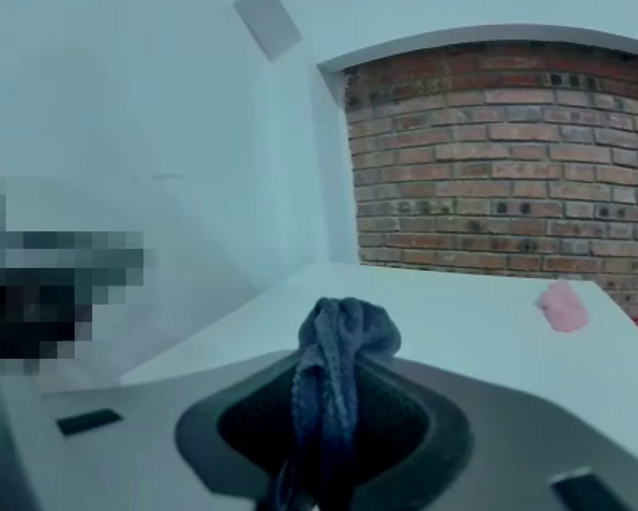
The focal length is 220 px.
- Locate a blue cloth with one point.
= (337, 365)
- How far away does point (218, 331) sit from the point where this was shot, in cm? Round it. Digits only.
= 40
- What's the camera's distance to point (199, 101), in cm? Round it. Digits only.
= 44
